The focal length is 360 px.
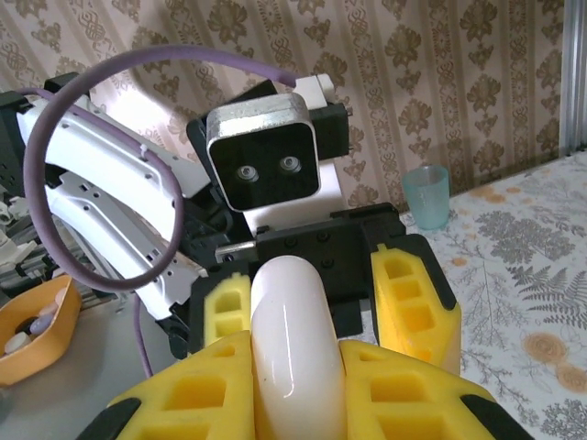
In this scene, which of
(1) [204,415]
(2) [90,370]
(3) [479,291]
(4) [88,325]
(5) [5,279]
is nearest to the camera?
(1) [204,415]

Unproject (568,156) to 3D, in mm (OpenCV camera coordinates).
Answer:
(582, -136, 757)

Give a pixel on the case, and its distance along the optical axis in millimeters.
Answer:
(289, 339), 76 millimeters

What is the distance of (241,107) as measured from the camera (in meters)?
0.142

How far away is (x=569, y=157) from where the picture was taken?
0.697 m

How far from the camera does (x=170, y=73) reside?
2.065ft

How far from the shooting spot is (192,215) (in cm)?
28.8

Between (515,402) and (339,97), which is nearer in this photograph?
(515,402)

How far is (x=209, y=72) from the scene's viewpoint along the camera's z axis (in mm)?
636

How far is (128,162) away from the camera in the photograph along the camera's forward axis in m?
0.311

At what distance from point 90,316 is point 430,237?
0.718 metres

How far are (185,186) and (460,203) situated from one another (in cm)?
55.9

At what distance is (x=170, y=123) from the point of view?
0.668 metres

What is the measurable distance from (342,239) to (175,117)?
58.4 centimetres

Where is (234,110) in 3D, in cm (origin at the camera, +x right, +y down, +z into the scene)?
(-2.4, -4.3, 14.1)

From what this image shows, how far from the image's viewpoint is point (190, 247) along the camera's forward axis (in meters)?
0.313

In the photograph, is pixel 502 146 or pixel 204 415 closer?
pixel 204 415

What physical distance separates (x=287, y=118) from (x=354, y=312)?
0.106 m
